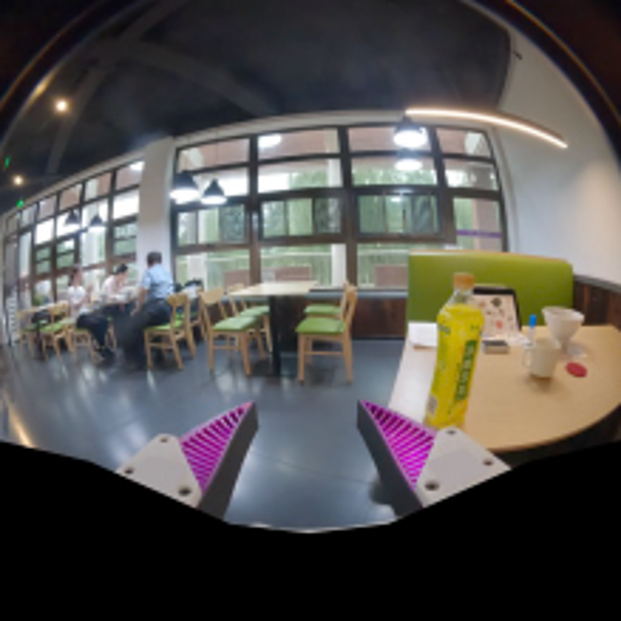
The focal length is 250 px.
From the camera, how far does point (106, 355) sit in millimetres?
2305

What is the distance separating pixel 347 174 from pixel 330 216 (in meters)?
0.66

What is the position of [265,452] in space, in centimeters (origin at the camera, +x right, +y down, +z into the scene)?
(-27.0, 84.6, 128.7)

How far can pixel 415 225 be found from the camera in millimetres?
2947

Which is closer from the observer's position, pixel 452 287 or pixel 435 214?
pixel 452 287

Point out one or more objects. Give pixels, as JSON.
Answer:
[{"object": "long strip light", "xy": [483, 117]}, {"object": "round light-wood table", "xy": [560, 406]}]

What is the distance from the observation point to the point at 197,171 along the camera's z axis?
3045 millimetres

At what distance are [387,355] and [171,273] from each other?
3142 millimetres

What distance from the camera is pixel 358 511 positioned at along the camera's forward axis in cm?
83.3

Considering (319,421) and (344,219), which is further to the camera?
(344,219)

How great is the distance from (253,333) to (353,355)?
113.0cm

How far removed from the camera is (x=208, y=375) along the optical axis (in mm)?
2251

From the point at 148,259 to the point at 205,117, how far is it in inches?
84.25

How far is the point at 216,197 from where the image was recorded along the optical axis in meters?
2.48

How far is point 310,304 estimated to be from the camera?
10.361 ft

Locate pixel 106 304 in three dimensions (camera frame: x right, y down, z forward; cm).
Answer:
(-243.7, -5.9, 218.6)

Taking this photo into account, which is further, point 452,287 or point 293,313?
point 293,313

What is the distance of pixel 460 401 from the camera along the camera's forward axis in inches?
11.43
